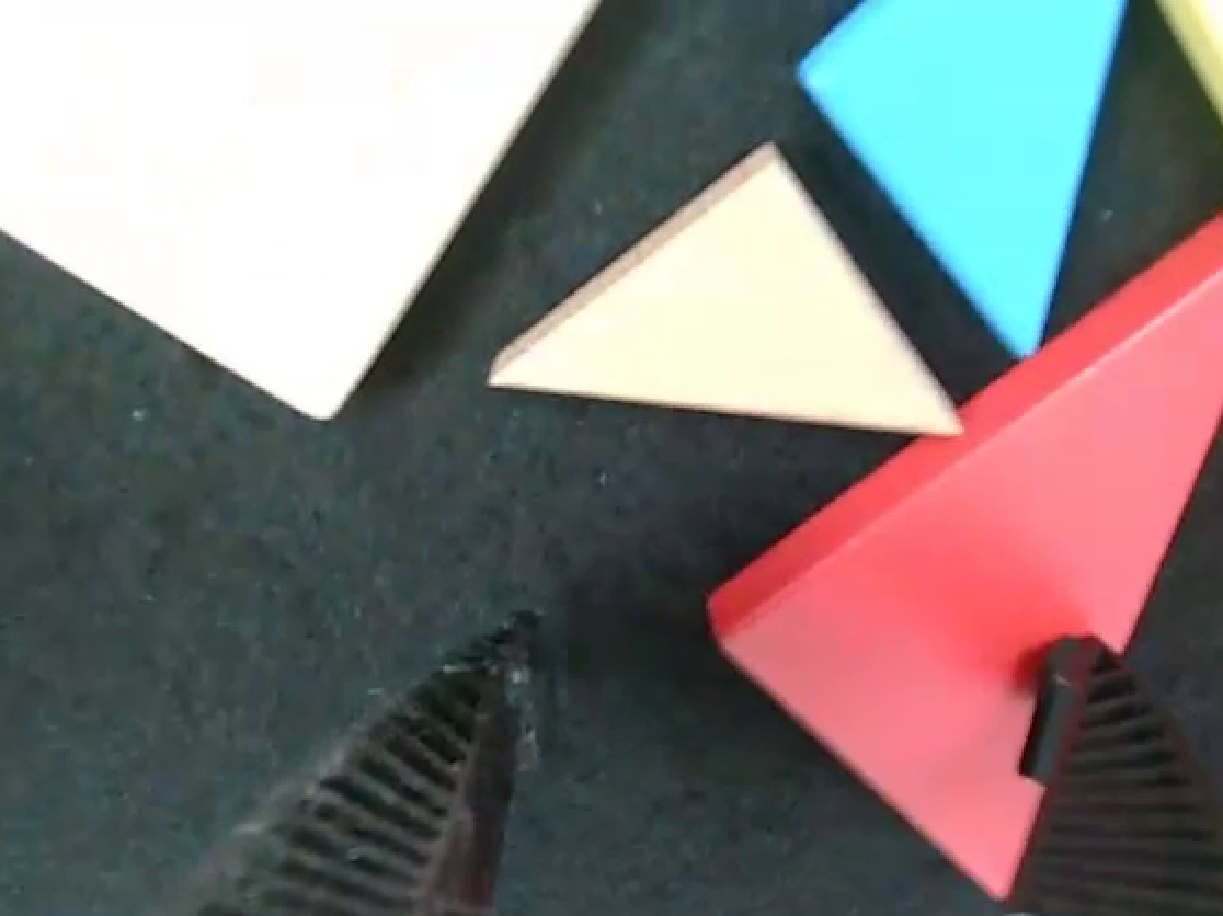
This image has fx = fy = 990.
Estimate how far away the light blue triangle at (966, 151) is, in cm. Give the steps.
True span ≈ 2.6 cm
Opposite edges: (823, 115), (1080, 180)
Span in the image = √((1080 − 823)² + (180 − 115)²) = 265 px
Depth = focal length × true span ÷ span in the image = 990 × 2.6 ÷ 265 = 9.7 cm
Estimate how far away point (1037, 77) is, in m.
0.089
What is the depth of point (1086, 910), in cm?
8.1
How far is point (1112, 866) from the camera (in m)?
0.085
